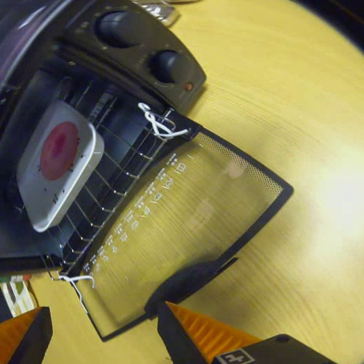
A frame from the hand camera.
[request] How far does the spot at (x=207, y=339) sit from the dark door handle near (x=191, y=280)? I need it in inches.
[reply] Around 5.5 inches.
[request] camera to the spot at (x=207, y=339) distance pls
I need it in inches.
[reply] Around 3.4 inches.
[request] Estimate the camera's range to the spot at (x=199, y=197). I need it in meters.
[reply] Around 0.250 meters.
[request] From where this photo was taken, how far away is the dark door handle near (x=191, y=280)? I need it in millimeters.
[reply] Around 222 millimeters.
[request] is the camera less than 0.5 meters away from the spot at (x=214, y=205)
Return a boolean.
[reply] True
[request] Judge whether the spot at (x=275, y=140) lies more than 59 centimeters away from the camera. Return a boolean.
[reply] False
